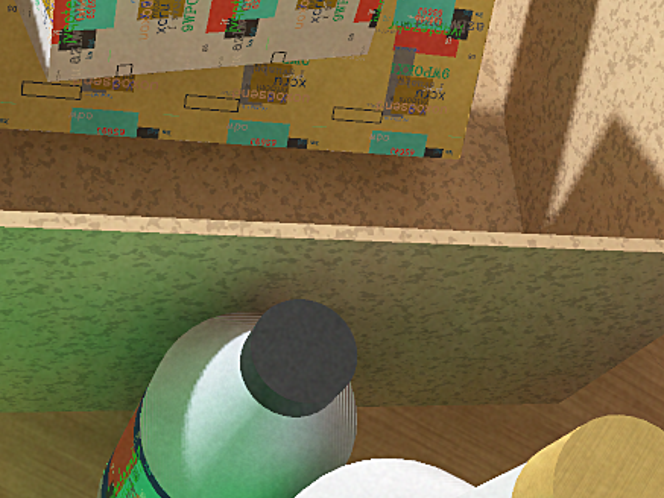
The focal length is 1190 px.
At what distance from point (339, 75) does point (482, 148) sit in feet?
0.380

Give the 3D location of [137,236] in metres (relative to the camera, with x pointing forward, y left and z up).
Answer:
(0.341, 0.054, 0.004)

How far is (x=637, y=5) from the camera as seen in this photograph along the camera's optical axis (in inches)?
19.35

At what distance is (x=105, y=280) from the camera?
1.204 feet

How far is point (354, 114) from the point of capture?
20.44 inches

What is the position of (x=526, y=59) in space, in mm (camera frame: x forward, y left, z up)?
(587, -96, 93)

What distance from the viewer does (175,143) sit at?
546 mm

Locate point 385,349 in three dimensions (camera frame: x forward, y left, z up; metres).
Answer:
(0.454, -0.020, -0.039)

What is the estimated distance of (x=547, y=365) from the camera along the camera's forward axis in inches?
19.46

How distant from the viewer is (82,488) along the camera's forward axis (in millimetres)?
473

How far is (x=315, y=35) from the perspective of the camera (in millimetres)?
431

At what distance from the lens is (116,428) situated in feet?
1.598

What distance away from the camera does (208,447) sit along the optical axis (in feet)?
1.141
